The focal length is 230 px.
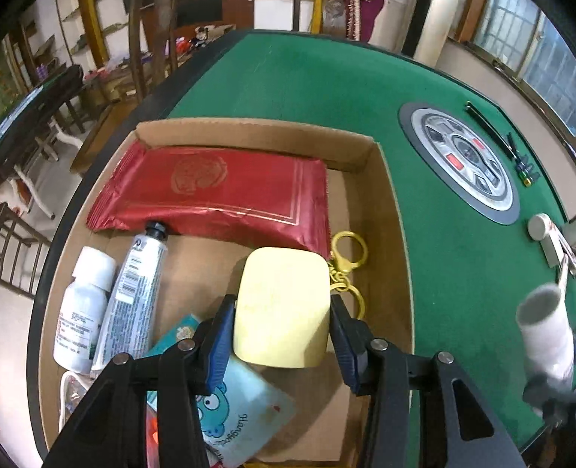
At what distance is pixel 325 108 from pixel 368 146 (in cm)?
11.5

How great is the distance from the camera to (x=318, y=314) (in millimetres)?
106

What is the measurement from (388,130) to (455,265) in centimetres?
16.5

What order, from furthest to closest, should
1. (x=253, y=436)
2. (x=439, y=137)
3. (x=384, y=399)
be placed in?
(x=439, y=137) → (x=253, y=436) → (x=384, y=399)

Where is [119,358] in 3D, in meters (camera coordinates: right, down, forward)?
(-0.062, 0.045, 0.059)

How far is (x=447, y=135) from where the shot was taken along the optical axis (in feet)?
0.806

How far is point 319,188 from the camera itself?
0.498ft

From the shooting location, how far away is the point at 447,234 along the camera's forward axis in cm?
16.8

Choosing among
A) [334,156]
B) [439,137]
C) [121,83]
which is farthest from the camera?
[121,83]

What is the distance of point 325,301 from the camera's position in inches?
4.28

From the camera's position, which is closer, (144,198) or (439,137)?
(144,198)

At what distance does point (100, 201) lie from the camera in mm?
126

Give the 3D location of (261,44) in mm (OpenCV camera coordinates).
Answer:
(-54, -411, 369)

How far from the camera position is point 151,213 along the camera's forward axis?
12.6 cm

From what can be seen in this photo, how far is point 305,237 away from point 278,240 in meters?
0.016

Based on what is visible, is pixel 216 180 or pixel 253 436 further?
pixel 216 180

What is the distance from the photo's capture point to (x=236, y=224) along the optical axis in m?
0.128

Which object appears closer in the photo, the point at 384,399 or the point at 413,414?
the point at 384,399

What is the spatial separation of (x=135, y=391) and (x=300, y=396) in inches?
3.50

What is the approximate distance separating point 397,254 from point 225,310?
0.312ft

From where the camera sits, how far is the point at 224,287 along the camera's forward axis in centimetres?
13.2

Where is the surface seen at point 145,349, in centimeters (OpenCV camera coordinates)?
(-8.1, 6.5, 10.0)

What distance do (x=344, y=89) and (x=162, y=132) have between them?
0.243 meters
